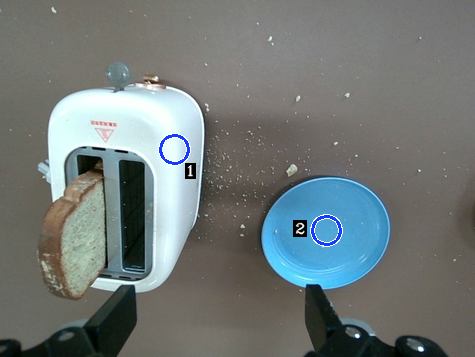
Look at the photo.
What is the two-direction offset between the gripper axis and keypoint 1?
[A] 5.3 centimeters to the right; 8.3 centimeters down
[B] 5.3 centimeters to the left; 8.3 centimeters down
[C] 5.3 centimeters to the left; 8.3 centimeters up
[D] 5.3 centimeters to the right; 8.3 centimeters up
[C] 5.3 centimeters to the left; 8.3 centimeters up
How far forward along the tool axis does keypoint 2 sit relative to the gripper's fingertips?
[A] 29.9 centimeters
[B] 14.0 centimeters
[A] 29.9 centimeters
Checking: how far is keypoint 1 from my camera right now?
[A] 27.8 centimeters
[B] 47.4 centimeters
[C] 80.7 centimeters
[A] 27.8 centimeters
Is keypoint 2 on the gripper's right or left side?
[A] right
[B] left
[A] right
